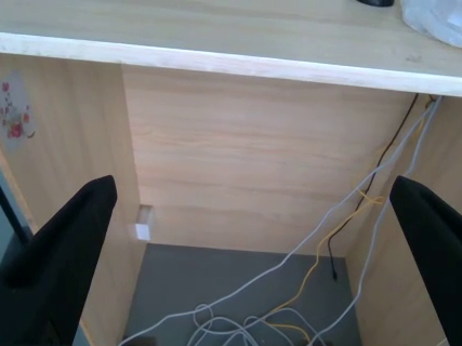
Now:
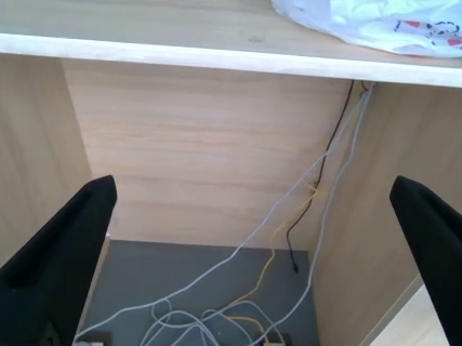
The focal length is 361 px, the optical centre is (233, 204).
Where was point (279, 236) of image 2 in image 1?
[324, 243]
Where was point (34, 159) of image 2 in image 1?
[99, 165]
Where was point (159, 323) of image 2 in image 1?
[202, 330]
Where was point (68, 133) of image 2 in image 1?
[124, 138]
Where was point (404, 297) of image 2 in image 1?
out of view
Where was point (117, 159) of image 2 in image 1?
[165, 163]
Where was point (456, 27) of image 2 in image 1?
out of view
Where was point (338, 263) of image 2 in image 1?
[389, 273]
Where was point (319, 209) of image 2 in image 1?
[365, 217]
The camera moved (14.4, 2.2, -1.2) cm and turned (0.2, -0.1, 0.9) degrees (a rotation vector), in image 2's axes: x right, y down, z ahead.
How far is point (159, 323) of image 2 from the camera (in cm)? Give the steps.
Match in image 1: (202, 330)
Lens distortion: small
Without the rotation = (202, 330) rotated by (-0.2, 0.1, -0.9) degrees = (205, 332)
Disparity in x = 205 − 159 = 46 px
Pixels from centre = 205 − 233 = -28 px
Depth = (focal length × move right − pixels from centre × move ahead) / disparity = (361 × 14.4 − (-28) × (-1.2)) / 46 = (5198.4 − 33.6) / 46 = 5164.8 / 46 = 112.3 cm
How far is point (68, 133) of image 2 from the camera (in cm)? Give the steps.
Match in image 1: (124, 138)
Lens distortion: small
Without the rotation = (124, 138) rotated by (-0.2, 0.1, -0.9) degrees = (124, 141)
Disparity in x = 124 − 68 = 56 px
Pixels from centre = 124 − 233 = -109 px
Depth = (focal length × move right − pixels from centre × move ahead) / disparity = (361 × 14.4 − (-109) × (-1.2)) / 56 = (5198.4 − 130.8) / 56 = 5067.6 / 56 = 90.5 cm
